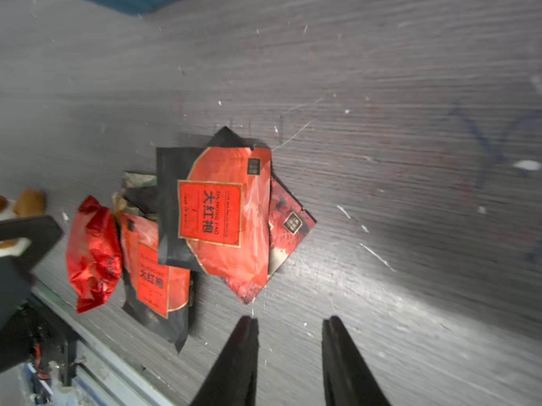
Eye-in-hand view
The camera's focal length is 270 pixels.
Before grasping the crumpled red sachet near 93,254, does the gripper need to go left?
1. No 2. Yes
2. Yes
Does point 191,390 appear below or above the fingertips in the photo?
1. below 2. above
1. below
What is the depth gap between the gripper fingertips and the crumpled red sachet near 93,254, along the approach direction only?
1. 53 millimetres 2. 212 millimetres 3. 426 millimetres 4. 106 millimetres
4. 106 millimetres
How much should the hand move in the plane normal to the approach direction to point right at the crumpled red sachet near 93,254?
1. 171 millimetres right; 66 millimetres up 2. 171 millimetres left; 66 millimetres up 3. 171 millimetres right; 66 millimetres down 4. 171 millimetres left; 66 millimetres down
4. 171 millimetres left; 66 millimetres down
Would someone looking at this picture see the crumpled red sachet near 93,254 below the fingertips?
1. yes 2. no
2. no
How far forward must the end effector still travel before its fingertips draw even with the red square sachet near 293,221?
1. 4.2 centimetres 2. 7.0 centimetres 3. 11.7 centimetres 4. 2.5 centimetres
2. 7.0 centimetres
